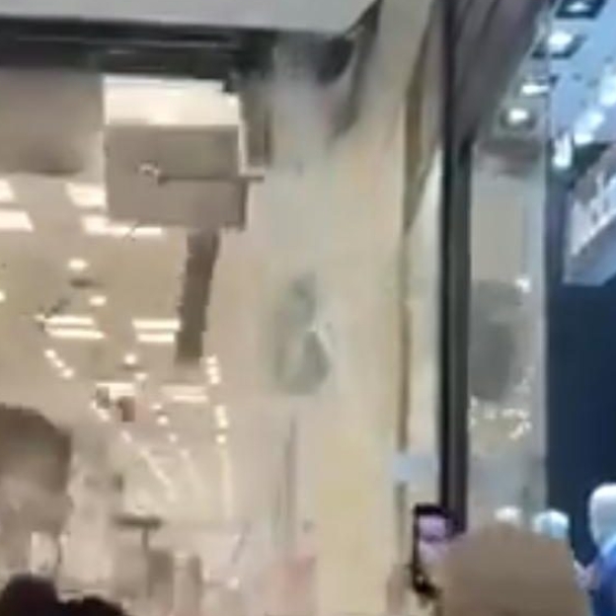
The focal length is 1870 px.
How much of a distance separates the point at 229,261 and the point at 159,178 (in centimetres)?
37

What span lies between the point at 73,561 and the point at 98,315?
836 millimetres

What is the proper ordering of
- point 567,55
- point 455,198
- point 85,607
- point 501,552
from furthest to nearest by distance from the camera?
point 455,198 > point 567,55 > point 85,607 > point 501,552

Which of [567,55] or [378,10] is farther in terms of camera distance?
[378,10]

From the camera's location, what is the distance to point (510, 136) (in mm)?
5807

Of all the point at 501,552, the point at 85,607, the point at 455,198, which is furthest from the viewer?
the point at 455,198

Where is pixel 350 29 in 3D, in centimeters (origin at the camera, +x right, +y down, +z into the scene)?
(15, -96, 655)

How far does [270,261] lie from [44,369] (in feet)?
2.78

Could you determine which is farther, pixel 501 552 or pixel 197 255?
pixel 197 255

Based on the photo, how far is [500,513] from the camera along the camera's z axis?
574 centimetres

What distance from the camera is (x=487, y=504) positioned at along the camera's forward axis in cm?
592

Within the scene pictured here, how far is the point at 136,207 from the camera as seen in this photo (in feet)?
20.9

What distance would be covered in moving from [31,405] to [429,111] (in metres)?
1.66

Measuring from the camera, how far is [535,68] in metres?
5.30

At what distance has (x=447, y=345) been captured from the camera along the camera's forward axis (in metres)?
6.18

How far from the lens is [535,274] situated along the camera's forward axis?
6.03m

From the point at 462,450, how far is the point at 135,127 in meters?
1.58

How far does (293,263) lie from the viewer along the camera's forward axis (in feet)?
20.8

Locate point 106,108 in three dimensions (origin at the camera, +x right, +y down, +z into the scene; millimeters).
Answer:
(-699, -691, 6501)

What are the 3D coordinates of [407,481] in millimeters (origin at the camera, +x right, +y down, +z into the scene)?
(329, 574, 6209)

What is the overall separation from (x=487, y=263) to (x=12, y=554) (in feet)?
5.95

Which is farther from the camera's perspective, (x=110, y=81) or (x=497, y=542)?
(x=110, y=81)

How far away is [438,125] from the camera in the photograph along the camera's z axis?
6206mm
